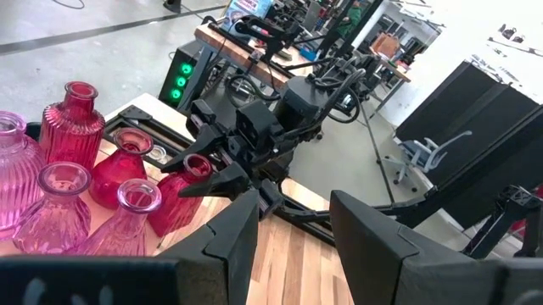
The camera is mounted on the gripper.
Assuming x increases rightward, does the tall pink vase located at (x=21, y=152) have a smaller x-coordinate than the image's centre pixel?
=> Yes
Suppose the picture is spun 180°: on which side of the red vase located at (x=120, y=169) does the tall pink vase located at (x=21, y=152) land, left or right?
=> Right
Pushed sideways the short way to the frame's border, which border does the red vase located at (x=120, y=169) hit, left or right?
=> Left
